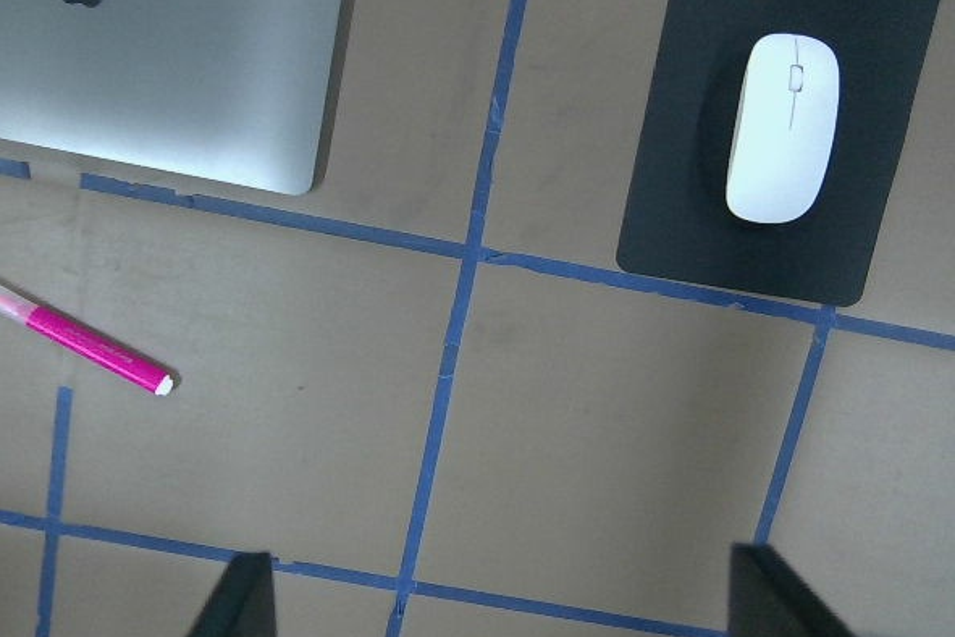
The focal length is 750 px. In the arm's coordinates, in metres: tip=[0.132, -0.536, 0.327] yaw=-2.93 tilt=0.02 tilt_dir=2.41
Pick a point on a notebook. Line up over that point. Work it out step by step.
Notebook: at (155, 36)
Going straight down, the gripper lands at: (454, 317)
Gap right in the image ≈ -0.175 m
Gap up in the image ≈ 0.177 m
Image right, in the arm's axes = (cos(yaw), sin(yaw)) = (cos(-2.93), sin(-2.93)) = (-0.978, -0.210)
Image up, in the arm's axes = (-sin(yaw), cos(yaw)) = (0.210, -0.978)
Move = gap right × image right + gap up × image up = -0.175 × (-0.978, -0.210) + 0.177 × (0.210, -0.978) = (0.208, -0.136) m
Target = tip + move = (0.132, -0.536) + (0.208, -0.136) = (0.340, -0.672) m
Distance to move = √(0.208² + (-0.136)²) = 0.249 m
Lined up before the move (within 0.02 m)? 0.249 ≥ 0.02, so no
